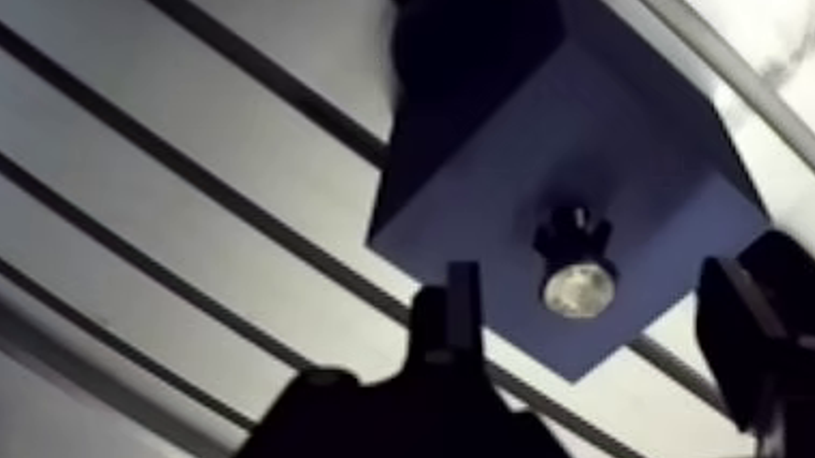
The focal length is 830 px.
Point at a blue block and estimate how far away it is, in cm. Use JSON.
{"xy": [555, 117], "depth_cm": 18.7}
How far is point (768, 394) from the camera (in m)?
0.133
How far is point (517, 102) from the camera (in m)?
0.186
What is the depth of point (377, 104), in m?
0.265
